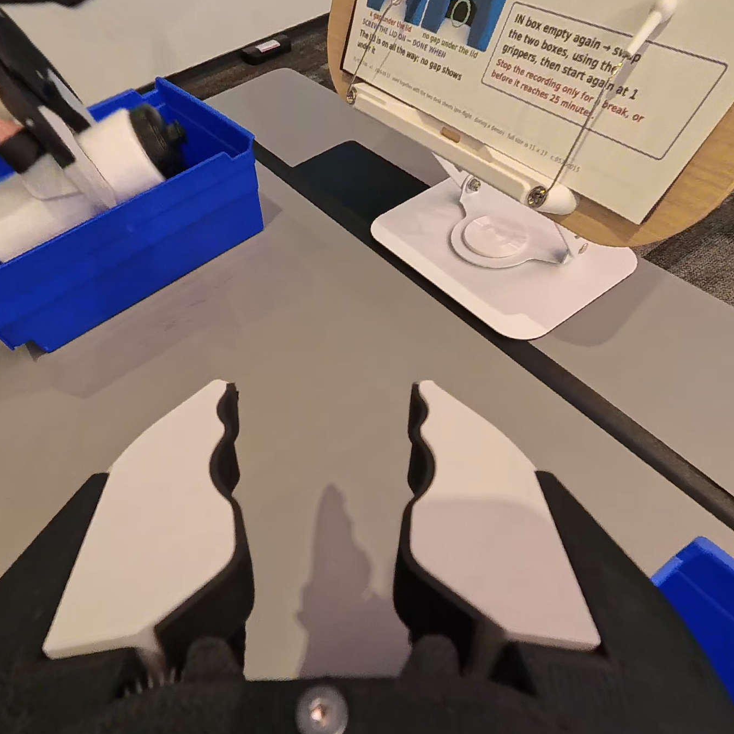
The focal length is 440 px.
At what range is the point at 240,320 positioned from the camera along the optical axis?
42.9cm

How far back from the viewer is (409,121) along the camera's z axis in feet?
1.123

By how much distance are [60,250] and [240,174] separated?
18.0 cm

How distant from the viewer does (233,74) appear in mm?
2664

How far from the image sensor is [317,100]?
696 millimetres

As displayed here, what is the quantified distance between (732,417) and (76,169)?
21.64 inches

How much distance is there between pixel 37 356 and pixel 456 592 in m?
0.489

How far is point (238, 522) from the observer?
0.252 feet

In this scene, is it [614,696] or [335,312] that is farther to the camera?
[335,312]

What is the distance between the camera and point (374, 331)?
41.2 centimetres

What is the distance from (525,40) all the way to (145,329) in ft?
1.236

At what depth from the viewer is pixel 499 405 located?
0.359m

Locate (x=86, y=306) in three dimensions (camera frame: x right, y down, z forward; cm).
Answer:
(-27.4, -5.8, 41.0)

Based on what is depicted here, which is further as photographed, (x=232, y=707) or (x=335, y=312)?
(x=335, y=312)

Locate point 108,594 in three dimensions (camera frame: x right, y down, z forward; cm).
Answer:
(-4.0, 3.5, 6.1)

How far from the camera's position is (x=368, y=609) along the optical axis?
0.881ft

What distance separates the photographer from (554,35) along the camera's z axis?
10.86 inches

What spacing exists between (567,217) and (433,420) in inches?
9.39

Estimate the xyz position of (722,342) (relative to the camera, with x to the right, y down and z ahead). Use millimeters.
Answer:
(285, -17, 389)

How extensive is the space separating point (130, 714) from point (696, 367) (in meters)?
0.437
